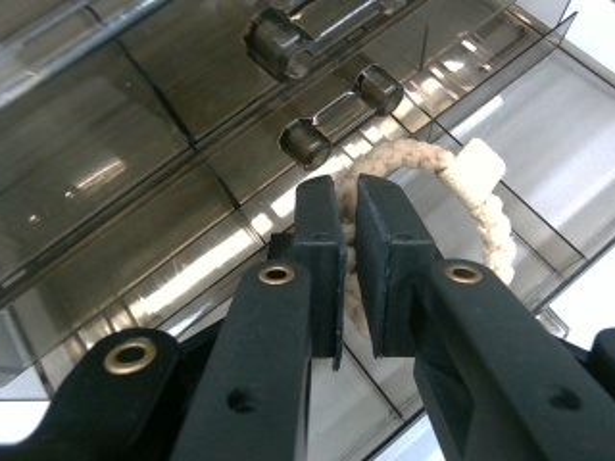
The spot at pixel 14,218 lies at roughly 3.1 in from the camera.
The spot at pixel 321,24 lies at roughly 3.2 in from the camera.
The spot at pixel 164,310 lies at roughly 5.9 in from the camera.
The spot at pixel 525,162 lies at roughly 6.2 in from the camera.
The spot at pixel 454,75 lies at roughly 6.9 in from the camera.
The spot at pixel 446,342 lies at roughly 2.6 in from the camera.
